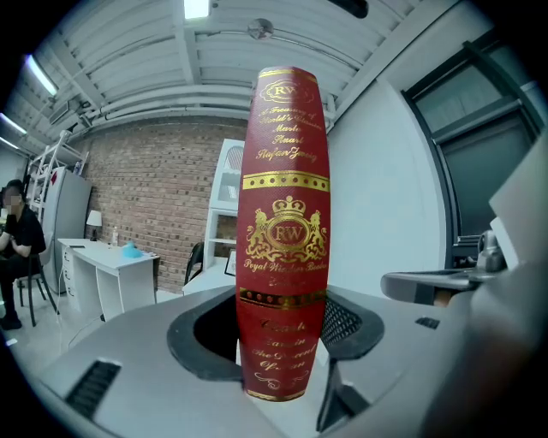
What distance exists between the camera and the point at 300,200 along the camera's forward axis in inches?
2.95

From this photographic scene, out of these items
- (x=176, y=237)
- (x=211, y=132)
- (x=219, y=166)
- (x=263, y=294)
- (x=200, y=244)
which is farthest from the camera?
(x=211, y=132)

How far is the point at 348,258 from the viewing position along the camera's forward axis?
1.206 metres

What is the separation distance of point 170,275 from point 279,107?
1.653 m

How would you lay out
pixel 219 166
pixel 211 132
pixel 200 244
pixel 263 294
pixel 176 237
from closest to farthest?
pixel 263 294 → pixel 200 244 → pixel 219 166 → pixel 176 237 → pixel 211 132

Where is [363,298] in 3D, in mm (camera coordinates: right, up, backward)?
(58, -52, -68)

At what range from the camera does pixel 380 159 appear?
35.90 inches

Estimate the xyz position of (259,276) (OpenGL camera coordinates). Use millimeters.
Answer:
(-9, -34, -73)

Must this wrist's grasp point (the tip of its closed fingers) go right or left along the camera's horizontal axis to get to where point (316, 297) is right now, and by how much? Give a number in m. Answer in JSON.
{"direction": "right", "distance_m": 0.019}

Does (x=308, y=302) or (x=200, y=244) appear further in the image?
(x=200, y=244)

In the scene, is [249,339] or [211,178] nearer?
[249,339]

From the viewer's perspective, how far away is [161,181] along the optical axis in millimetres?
1157

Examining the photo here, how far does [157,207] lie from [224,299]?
5.404 ft

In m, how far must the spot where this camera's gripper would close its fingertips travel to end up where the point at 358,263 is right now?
1.306

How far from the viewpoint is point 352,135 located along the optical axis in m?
1.228

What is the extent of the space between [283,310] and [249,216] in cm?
6.2

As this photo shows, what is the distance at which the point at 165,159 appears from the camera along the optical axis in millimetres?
1183

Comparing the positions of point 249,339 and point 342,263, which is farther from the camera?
point 342,263

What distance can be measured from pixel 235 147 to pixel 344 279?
170.6 centimetres

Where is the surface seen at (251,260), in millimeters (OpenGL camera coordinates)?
(-15, -25, -76)

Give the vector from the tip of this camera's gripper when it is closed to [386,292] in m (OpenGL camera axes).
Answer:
(0.129, -0.036, -0.007)

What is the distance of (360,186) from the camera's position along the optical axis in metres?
1.151

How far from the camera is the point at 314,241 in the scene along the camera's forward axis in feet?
0.249

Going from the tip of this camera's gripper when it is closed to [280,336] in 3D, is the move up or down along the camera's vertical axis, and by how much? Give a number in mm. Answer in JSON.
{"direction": "down", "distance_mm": 22}

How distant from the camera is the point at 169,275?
1089 millimetres

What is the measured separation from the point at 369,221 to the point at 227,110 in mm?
2030

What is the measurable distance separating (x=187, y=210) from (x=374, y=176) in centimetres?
186.5
